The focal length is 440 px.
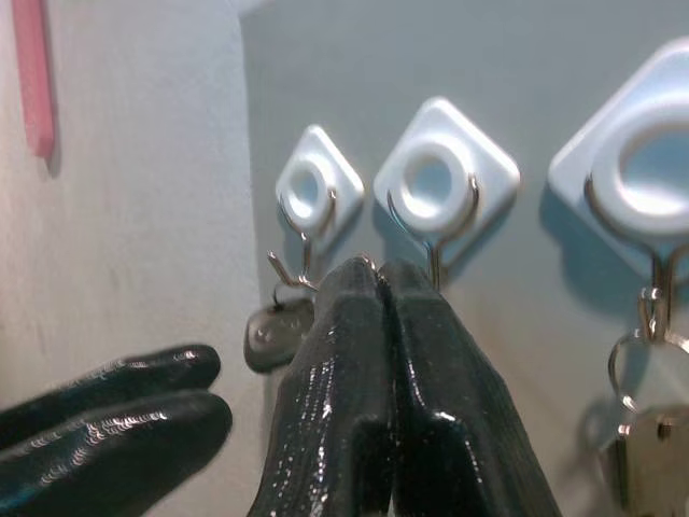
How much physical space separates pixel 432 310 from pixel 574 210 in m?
0.06

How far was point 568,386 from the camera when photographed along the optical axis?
11.2 cm

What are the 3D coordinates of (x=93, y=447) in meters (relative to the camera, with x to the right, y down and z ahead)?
(-0.057, 0.044, 0.099)

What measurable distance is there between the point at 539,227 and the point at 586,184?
16 millimetres

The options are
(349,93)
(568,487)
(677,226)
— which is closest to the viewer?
(677,226)

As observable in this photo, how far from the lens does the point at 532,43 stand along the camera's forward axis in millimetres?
112

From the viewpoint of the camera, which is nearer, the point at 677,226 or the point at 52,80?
the point at 677,226

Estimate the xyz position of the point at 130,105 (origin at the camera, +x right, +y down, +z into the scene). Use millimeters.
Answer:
(-162, -112, 329)

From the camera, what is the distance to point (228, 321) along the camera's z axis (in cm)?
24.7

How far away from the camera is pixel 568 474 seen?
0.376 feet

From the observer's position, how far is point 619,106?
0.10 m

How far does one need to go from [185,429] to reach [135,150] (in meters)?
0.28

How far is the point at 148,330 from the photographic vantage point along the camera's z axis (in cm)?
33.9

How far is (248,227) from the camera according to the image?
0.734 feet

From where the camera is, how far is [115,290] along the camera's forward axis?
38.7cm

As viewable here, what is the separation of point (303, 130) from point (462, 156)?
0.08 metres

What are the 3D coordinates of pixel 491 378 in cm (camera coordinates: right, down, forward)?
(2.2, 1.8, 6.4)

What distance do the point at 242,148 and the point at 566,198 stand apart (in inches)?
6.34

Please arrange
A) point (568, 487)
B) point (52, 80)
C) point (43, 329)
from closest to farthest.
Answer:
1. point (568, 487)
2. point (52, 80)
3. point (43, 329)

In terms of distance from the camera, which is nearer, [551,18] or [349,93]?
[551,18]

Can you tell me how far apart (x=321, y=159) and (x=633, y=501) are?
0.447 feet

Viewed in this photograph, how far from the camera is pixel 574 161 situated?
10.6 centimetres

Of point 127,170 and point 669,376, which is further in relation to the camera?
point 127,170
